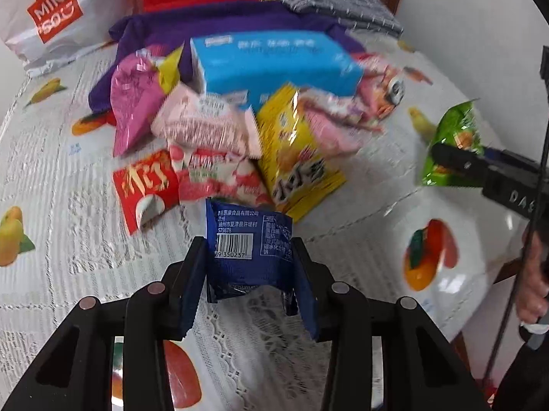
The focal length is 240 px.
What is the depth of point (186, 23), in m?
0.343
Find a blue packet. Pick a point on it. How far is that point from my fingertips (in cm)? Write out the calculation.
Where the fingertips would meet: at (246, 244), depth ~ 13.1 cm
Blue packet: at (250, 250), depth ~ 10.4 cm
Ahead = object depth - fingertip depth = 10.4 - 13.1 = -2.7 cm
Right of the fingertips ~ 0.2 cm
Down from the fingertips ~ -0.5 cm
Straight-line distance = sqrt(ahead**2 + right**2 + down**2) = sqrt((-2.7)**2 + 0.2**2 + (-0.5)**2) = 2.8 cm
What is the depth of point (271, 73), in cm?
17.5
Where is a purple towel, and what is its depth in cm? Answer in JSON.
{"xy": [165, 30], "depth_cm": 33.2}
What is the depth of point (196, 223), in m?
0.159
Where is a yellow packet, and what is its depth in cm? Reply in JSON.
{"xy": [297, 174], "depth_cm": 15.1}
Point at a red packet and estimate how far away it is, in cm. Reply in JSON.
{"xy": [147, 185], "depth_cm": 14.7}
